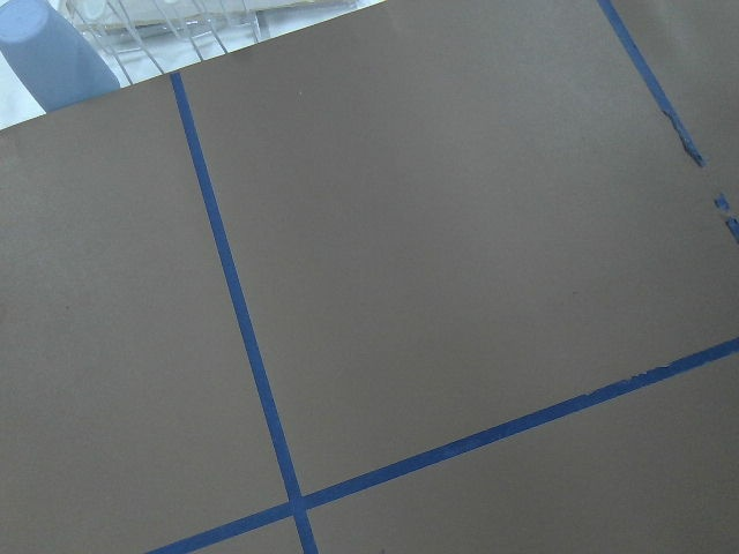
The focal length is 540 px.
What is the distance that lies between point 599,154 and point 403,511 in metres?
0.333

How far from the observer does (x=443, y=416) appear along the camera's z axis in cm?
41.0

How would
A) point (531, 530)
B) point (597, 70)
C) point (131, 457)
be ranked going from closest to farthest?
point (531, 530) < point (131, 457) < point (597, 70)

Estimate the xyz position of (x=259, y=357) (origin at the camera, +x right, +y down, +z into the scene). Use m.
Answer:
(-0.089, 0.062, 0.430)

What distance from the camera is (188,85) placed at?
49.8 centimetres

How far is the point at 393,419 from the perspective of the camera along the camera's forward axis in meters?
0.412

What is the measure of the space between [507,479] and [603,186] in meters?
0.251

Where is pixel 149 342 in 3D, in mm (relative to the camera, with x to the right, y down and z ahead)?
(-180, 51, 438)

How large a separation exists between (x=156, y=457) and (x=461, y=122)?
0.373m

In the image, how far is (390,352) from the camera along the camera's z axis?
1.394ft

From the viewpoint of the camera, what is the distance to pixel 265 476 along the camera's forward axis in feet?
1.333

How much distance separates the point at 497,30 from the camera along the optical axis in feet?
1.626

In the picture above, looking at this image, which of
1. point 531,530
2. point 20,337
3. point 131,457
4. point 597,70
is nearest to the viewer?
point 531,530

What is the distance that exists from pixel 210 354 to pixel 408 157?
235mm

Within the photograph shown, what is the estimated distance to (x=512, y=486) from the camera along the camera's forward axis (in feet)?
1.296

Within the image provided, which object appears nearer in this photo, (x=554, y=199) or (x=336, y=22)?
(x=554, y=199)

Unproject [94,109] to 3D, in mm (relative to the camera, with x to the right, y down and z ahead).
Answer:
(-256, -159, 497)

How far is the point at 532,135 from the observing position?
18.36 inches

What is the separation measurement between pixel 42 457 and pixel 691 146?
0.588 metres

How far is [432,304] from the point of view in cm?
43.3

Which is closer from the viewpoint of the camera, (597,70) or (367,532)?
(367,532)

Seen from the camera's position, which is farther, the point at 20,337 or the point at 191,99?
the point at 191,99

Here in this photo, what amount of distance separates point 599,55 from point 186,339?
43.8cm
